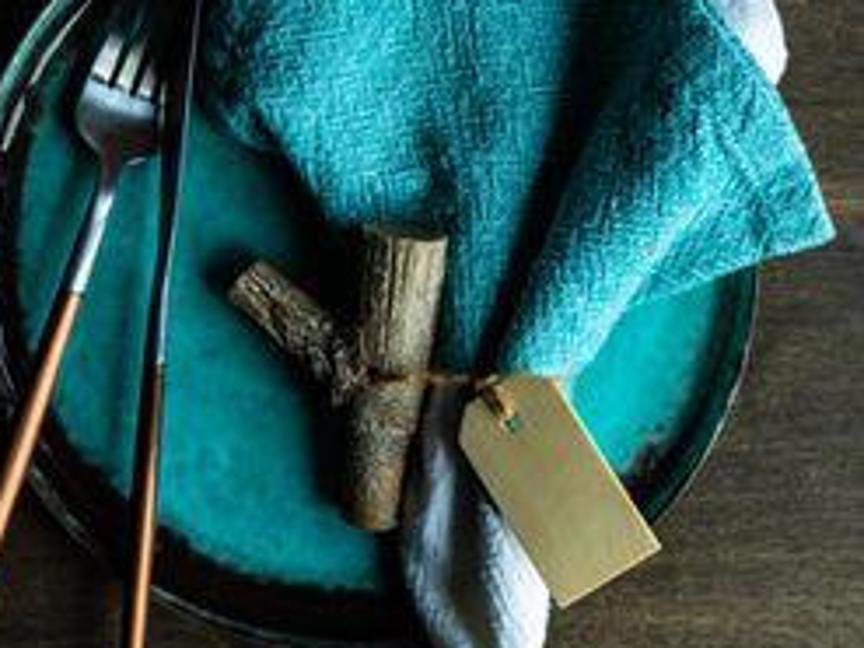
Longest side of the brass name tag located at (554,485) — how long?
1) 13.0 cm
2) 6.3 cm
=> 2) 6.3 cm
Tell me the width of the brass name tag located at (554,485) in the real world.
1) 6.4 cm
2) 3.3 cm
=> 2) 3.3 cm
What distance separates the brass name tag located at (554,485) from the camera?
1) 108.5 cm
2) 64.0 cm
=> 2) 64.0 cm
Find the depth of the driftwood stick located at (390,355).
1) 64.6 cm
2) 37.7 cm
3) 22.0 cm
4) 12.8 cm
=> 1) 64.6 cm
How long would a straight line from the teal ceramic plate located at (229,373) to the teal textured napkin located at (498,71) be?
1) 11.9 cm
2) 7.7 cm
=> 1) 11.9 cm
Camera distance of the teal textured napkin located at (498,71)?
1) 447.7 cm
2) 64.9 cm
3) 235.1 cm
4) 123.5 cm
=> 2) 64.9 cm
